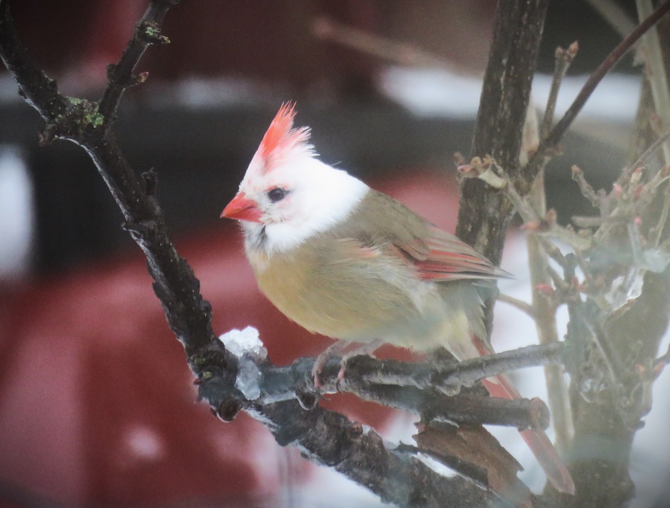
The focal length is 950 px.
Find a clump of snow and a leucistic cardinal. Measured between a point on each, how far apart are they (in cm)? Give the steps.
Clump of snow: pixel (247, 359), depth: about 39.9 cm
Leucistic cardinal: pixel (363, 265), depth: about 40.7 cm
Offset in the image plane: about 6.3 cm
Depth offset = 40.7 - 39.9 = 0.8 cm
Straight-line distance = sqrt(offset in the image plane^2 + depth offset^2) = sqrt(6.3^2 + 0.8^2) = 6.4 cm
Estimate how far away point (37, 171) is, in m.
0.439
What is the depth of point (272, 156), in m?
0.391
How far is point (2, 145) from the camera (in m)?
0.432
